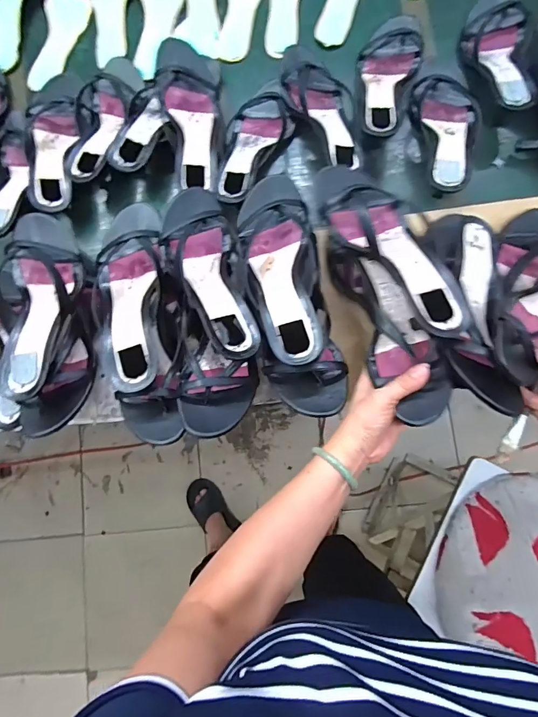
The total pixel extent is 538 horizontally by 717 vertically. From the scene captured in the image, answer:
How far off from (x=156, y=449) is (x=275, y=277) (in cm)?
100.5

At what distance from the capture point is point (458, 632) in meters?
0.659

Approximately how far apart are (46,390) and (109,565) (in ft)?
3.386

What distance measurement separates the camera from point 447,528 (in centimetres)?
69.0

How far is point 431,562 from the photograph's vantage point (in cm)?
68.7

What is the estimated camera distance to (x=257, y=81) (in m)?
0.673

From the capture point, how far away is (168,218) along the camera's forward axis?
526 mm

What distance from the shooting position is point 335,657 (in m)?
0.226

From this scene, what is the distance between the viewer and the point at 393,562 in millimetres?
988

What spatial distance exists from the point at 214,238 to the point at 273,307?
14.5 cm

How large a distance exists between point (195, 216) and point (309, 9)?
1.450 feet

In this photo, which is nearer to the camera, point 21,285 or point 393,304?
point 393,304

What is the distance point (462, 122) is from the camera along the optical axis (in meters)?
0.619

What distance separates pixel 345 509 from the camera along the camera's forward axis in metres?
1.269

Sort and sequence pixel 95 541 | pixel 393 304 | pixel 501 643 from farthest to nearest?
pixel 95 541 → pixel 501 643 → pixel 393 304

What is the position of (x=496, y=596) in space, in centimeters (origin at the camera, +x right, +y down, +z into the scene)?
(36.0, 37.6, 65.8)

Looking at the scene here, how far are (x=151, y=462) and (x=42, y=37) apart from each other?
1.093 m

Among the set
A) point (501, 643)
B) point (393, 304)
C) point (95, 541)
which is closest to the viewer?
point (393, 304)

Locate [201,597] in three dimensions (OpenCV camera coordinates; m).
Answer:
(-0.058, 0.204, 0.355)

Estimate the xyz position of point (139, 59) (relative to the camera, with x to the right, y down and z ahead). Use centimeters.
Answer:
(-21.5, -49.6, 69.2)

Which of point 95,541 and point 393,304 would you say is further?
point 95,541

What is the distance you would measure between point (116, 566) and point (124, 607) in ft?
0.394
